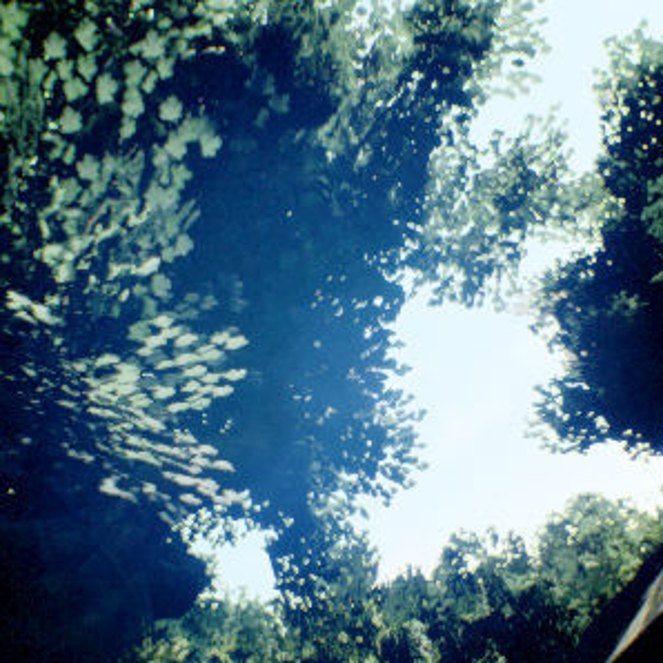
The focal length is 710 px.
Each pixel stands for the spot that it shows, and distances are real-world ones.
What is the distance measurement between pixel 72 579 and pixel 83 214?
8608mm

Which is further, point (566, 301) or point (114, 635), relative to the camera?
point (566, 301)

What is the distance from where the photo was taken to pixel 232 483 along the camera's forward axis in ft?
66.0

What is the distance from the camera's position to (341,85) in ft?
88.0

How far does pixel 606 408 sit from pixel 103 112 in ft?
100

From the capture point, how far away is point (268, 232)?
1925 centimetres

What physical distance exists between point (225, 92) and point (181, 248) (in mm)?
13605

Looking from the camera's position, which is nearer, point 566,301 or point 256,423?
point 256,423

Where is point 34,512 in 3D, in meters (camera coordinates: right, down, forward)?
(-8.86, 5.52, 21.81)

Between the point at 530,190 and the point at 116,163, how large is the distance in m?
17.2

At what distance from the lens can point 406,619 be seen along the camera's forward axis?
1815 inches

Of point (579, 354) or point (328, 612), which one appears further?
point (328, 612)

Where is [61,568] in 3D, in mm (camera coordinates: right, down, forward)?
(-6042, 5383, 16198)

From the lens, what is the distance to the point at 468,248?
26961mm

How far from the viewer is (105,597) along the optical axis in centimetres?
1561

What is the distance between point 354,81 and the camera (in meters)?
25.1

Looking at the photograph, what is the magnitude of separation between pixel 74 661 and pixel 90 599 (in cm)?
137

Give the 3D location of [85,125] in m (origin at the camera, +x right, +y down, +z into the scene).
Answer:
(-5.58, -4.67, 17.30)

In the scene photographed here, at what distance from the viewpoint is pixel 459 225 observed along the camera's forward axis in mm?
27021

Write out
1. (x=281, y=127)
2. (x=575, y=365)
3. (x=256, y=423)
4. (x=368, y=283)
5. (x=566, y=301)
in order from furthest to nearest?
(x=566, y=301) → (x=575, y=365) → (x=281, y=127) → (x=256, y=423) → (x=368, y=283)

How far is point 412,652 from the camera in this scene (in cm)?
4461

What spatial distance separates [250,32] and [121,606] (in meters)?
17.1

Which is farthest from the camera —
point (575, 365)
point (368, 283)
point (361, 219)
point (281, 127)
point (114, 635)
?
point (575, 365)
